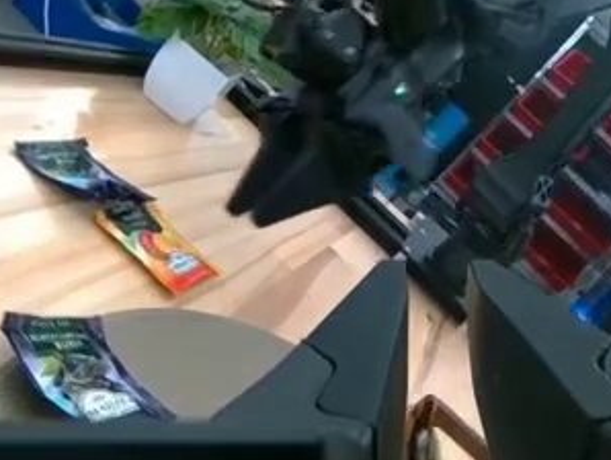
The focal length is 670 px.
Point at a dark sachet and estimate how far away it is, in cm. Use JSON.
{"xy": [60, 161], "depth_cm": 43.4}
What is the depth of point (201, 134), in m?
0.647
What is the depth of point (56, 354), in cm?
29.5
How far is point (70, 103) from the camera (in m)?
0.508
